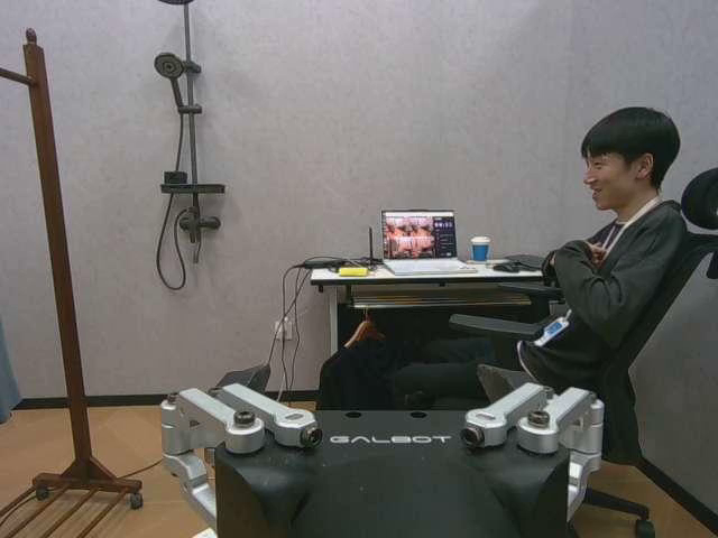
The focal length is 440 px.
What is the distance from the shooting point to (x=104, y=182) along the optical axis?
6.860ft

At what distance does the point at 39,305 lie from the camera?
2153 mm

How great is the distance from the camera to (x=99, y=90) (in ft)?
6.66

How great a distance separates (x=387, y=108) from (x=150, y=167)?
1.17 m

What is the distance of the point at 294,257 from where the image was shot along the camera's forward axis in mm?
2199

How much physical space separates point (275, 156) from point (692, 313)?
1.79m

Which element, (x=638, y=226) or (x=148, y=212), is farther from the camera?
(x=148, y=212)

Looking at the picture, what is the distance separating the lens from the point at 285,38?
6.710 ft

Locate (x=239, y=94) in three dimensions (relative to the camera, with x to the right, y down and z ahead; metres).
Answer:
(-0.542, -0.840, 2.071)

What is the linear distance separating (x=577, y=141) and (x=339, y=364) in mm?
1513

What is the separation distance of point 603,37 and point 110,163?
90.44 inches

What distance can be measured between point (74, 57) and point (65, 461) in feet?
5.87

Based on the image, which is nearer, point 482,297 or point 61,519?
point 61,519

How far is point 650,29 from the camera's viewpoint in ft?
5.25

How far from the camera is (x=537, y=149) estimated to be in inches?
86.27

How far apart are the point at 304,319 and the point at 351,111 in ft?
3.46

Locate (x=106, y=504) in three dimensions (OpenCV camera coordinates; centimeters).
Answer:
(-86.4, 81.6, 151.3)

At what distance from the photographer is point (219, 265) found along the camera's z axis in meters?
2.18

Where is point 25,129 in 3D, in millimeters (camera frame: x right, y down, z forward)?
(-1533, -664, 2026)

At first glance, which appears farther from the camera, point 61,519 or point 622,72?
point 622,72

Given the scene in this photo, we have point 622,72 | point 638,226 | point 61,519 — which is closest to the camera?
point 638,226

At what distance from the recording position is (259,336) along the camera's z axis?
88.50 inches

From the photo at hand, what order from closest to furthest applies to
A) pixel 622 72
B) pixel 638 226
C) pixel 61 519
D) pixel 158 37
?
pixel 638 226 → pixel 61 519 → pixel 622 72 → pixel 158 37
